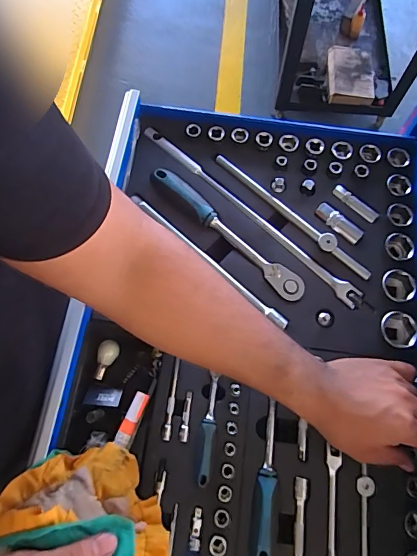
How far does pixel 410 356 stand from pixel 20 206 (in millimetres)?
426

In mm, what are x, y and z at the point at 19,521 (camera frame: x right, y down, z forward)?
(-148, 188, 359)

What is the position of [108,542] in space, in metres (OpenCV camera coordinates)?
(-0.078, 0.206, 0.361)

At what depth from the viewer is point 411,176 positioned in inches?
21.03

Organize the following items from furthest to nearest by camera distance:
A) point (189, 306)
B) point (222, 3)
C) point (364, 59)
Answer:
point (222, 3) > point (364, 59) > point (189, 306)

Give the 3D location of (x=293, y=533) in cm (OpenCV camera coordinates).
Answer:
(8.4, 24.5, 43.3)

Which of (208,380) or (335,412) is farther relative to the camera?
(208,380)

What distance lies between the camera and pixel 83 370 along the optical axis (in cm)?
48.6

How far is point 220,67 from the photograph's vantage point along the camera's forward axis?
171.9 centimetres

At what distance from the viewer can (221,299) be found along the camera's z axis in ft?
1.21

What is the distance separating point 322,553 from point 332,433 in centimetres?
11.7

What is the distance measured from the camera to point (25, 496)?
0.41 metres

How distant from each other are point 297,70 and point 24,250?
1732 millimetres

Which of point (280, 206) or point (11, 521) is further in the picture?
point (280, 206)

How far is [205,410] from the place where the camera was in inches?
18.24

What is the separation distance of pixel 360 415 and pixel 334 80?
1569mm

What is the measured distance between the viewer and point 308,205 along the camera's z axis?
1.753ft

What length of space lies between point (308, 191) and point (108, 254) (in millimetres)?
313

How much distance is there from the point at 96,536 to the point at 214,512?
0.12 meters

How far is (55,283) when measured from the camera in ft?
1.06

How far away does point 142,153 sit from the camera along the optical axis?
556 millimetres

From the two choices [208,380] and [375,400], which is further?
[208,380]

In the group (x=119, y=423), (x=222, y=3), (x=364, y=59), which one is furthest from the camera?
(x=222, y=3)
